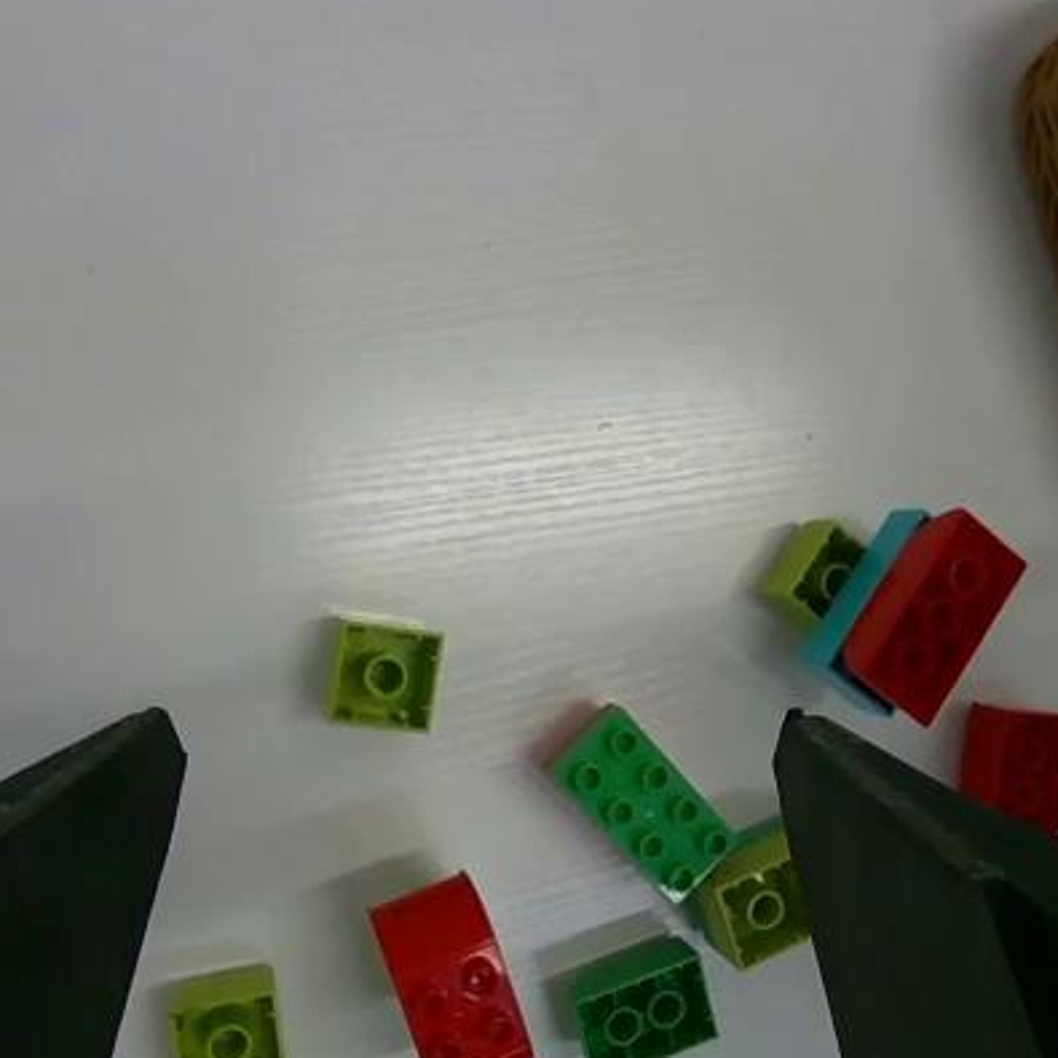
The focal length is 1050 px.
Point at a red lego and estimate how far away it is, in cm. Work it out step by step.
Pixel: (437, 936)
Edge pixels: (403, 1005), (504, 969)
Size in the image = sqrt((504 - 403)^2 + (1005 - 969)^2) = 107 px
Physical size: about 3.0 cm
Distance from the camera = focal length * physical size / size in the image = 1050 * 3.0 / 107 = 29.4 cm
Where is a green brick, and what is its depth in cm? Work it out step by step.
Pixel: (638, 997)
Edge pixels: (579, 1030), (703, 980)
Size in the image = sqrt((703 - 579)^2 + (1030 - 980)^2) = 134 px
Physical size: about 4.6 cm
Distance from the camera = focal length * physical size / size in the image = 1050 * 4.6 / 134 = 36.0 cm
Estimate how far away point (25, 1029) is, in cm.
10.4
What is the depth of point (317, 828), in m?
0.339
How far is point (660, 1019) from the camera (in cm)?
35.6
